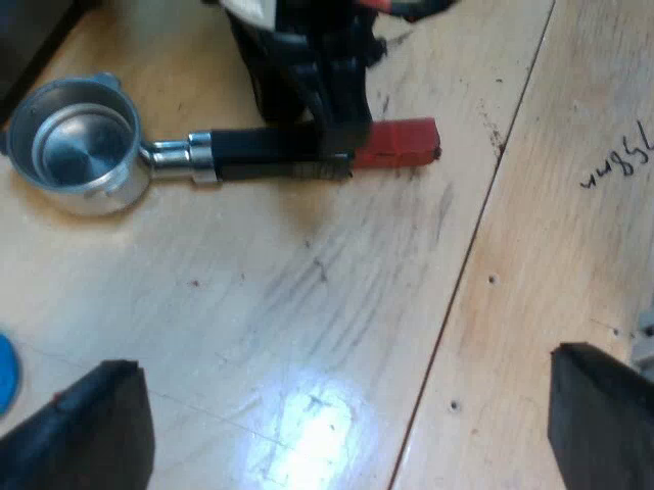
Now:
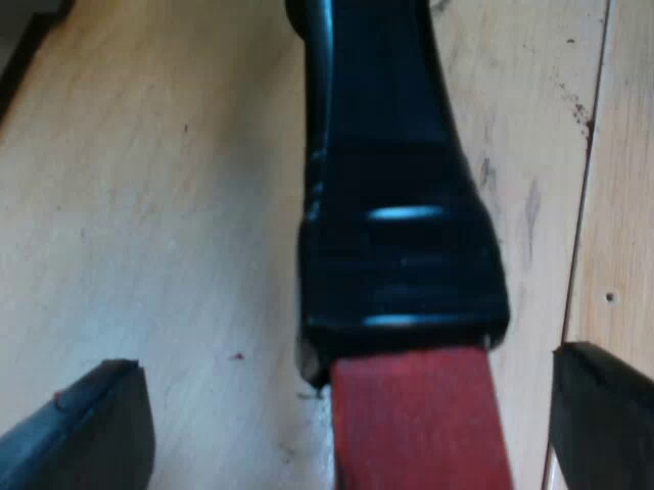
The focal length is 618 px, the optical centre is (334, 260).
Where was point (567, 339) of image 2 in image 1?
[452, 306]
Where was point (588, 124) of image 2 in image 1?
[500, 146]
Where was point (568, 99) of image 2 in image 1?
[488, 126]
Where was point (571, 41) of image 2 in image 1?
[500, 80]
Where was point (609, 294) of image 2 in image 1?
[491, 277]
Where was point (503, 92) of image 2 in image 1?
[437, 113]
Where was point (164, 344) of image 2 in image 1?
[138, 266]
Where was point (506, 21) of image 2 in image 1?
[450, 59]
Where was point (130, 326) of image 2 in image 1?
[114, 248]
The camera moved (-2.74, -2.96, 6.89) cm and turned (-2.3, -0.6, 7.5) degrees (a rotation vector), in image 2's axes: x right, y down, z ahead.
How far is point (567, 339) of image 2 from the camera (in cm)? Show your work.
Match in image 1: (452, 306)
Lens distortion: small
Without the rotation = (452, 306) rotated by (2.3, 0.6, -7.5) degrees = (462, 265)
Parallax in x = 462 - 567 = -105 px
Pixels from centre = 462 - 334 = 128 px
Depth = (focal length * move right - pixels from centre * move ahead) / parallax = (618 * (-2.74) - 128 * 6.89) / (-105) = (-1693.32 - 881.92) / (-105) = -2575.24 / (-105) = 24.5 cm
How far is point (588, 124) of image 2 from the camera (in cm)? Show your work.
Match in image 1: (500, 146)
Lens distortion: small
Without the rotation = (500, 146) rotated by (2.3, 0.6, -7.5) degrees = (490, 98)
Parallax in x = 490 - 588 = -98 px
Pixels from centre = 490 - 334 = 156 px
Depth = (focal length * move right - pixels from centre * move ahead) / parallax = (618 * (-2.74) - 156 * 6.89) / (-98) = (-1693.32 - 1074.84) / (-98) = -2768.16 / (-98) = 28.2 cm
